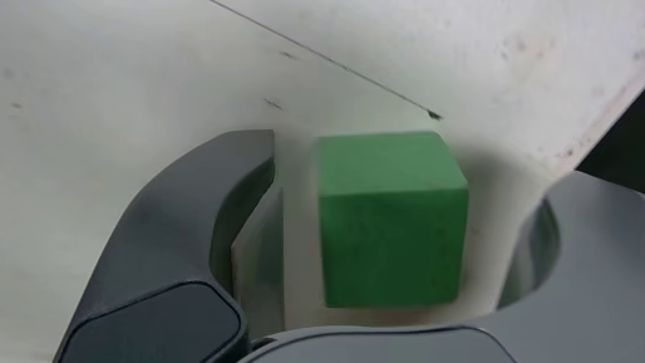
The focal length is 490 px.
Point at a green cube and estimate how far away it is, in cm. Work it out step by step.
Location: (392, 190)
Edges: (320, 221), (466, 217)
Size in the image = sqrt((466 - 320)^2 + (221 - 217)^2) = 146 px
Actual size: about 3.6 cm
Distance from the camera = focal length * actual size / size in the image = 490 * 3.6 / 146 = 12.1 cm
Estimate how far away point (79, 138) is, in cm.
16.5
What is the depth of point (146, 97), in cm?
15.7
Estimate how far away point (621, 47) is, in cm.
14.1
